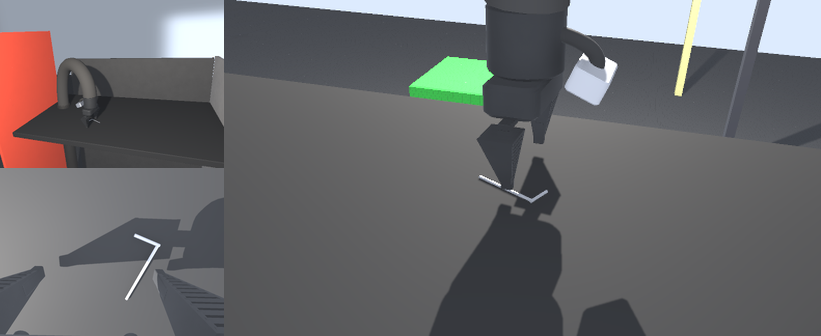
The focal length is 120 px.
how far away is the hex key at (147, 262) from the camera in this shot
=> Approximately 113 mm
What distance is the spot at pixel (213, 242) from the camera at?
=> Approximately 108 mm
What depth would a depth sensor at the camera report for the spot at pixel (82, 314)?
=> Approximately 141 mm
